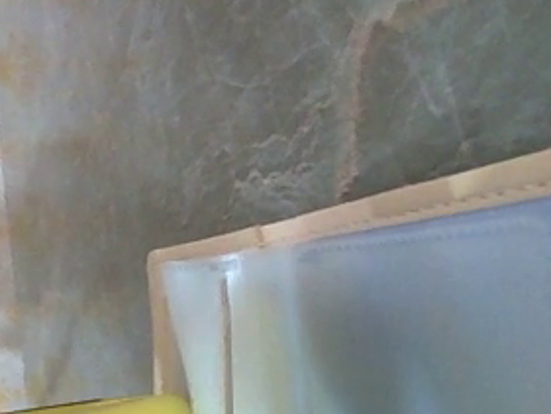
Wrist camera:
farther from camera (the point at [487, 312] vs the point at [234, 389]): The point at [234, 389].
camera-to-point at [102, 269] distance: 28.1 cm.
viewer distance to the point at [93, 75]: 26.4 cm.
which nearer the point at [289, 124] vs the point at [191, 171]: The point at [289, 124].
